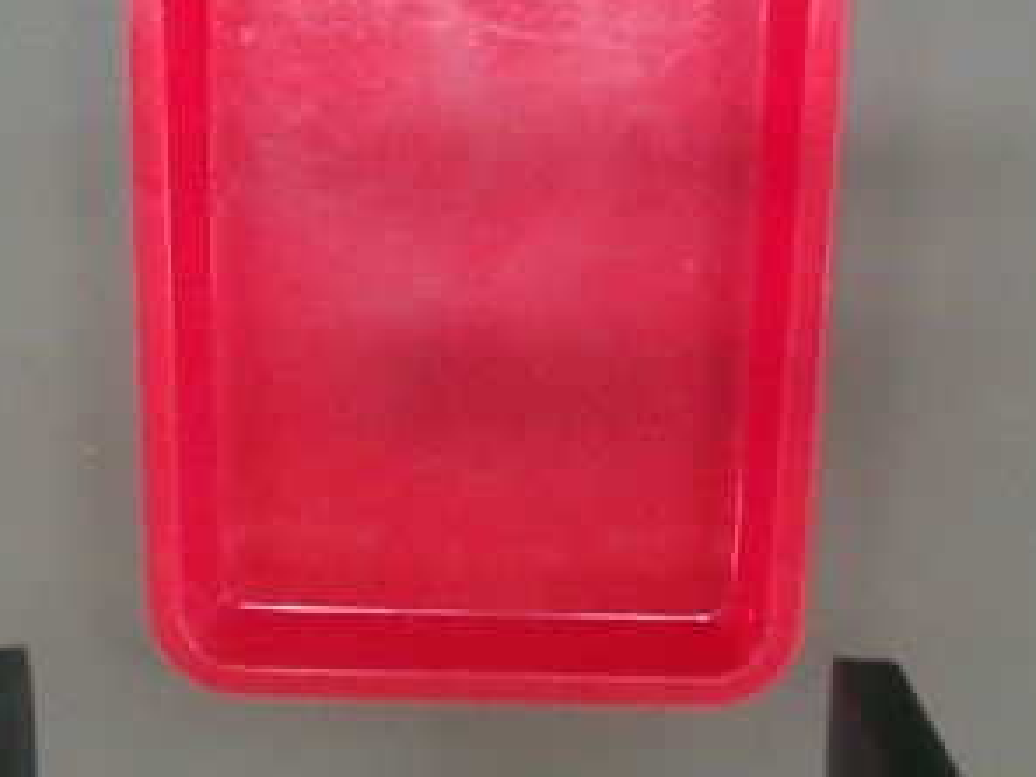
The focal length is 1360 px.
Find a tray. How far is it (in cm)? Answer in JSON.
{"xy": [491, 278], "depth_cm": 54.6}
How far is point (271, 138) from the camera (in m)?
0.535
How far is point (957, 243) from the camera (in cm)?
54.4
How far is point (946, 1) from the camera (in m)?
0.525
